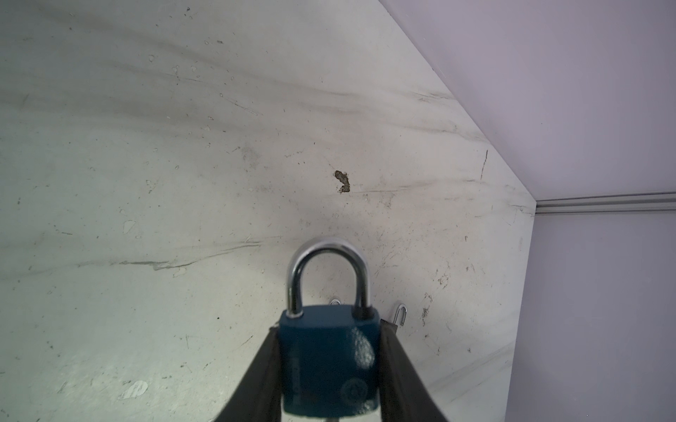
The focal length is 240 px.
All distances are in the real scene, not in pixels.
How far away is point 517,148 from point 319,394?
673 millimetres

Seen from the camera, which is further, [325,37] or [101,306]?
[325,37]

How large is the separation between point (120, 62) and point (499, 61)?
1.709 feet

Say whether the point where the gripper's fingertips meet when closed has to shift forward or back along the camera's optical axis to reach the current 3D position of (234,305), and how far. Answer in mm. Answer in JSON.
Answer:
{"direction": "forward", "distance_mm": 150}

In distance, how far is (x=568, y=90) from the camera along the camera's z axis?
1.321ft

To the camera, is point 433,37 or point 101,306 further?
point 433,37

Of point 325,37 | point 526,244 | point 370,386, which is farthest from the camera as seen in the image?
point 526,244

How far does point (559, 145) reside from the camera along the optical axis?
0.50 metres

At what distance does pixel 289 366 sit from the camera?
3.29 inches

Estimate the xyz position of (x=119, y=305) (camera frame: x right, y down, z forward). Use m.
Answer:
(-0.177, 0.077, 0.198)

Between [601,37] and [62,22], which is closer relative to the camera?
[62,22]

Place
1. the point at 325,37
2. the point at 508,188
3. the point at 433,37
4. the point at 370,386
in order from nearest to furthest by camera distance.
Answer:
1. the point at 370,386
2. the point at 325,37
3. the point at 433,37
4. the point at 508,188

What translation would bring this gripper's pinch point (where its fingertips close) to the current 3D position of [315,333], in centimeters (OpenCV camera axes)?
(-0.5, -0.9, -1.0)

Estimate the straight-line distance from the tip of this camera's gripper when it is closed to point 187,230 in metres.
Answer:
0.19

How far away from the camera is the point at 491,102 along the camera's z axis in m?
0.47

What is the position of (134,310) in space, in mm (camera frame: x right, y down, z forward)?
(-169, 82, 203)

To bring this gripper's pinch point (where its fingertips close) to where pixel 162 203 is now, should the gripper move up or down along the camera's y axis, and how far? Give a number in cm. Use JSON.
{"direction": "up", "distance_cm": 5.5}

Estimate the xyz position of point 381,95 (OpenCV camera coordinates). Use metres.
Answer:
(0.076, -0.162, 0.365)

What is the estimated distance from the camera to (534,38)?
1.172ft

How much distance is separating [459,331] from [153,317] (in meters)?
0.48

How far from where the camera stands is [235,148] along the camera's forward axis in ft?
0.82

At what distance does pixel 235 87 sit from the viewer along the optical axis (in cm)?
25.4

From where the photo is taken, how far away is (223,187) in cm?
24.3

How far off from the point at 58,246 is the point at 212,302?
0.397ft

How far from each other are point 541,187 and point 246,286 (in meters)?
0.76

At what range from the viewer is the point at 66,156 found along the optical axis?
0.19 meters

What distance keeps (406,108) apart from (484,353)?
484 millimetres
